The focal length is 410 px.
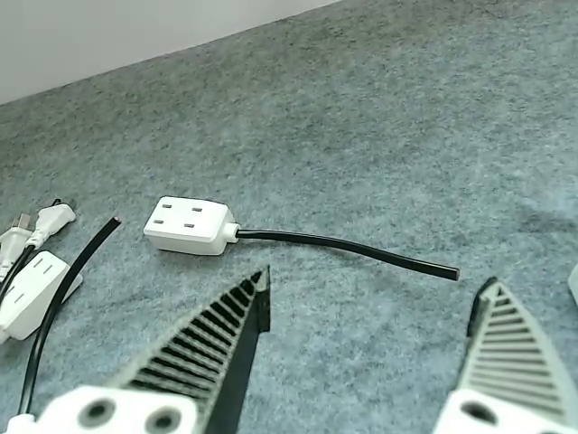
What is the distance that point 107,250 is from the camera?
0.269 m

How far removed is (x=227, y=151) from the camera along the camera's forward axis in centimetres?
30.1

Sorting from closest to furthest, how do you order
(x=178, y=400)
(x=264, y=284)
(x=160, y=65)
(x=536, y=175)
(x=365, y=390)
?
(x=178, y=400)
(x=264, y=284)
(x=365, y=390)
(x=536, y=175)
(x=160, y=65)

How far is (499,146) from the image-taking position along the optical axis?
0.237 meters

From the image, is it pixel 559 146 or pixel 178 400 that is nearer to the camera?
pixel 178 400

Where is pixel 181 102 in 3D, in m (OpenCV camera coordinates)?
(-0.087, -0.096, 0.358)

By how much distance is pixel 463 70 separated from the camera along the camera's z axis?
0.939 ft

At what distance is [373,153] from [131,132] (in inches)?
8.19

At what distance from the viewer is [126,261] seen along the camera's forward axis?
0.843 feet

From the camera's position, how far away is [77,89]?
419 millimetres

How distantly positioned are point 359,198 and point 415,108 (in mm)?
82

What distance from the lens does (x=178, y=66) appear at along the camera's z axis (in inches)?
15.59

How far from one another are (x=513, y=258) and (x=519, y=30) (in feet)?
0.644

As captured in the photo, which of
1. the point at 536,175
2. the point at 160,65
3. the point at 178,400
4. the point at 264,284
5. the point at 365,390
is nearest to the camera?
the point at 178,400

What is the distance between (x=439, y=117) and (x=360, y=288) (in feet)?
0.432

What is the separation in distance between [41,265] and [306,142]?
0.185 metres

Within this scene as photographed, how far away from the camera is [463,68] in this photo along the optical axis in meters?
0.288

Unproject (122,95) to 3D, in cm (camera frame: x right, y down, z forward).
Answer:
(-15.0, -11.1, 38.9)

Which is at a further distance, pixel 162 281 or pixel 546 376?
pixel 162 281

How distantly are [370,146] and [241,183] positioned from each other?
8.8cm

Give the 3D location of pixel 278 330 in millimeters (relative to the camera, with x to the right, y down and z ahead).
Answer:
(-1, 57, 200)

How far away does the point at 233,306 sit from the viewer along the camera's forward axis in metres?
0.110
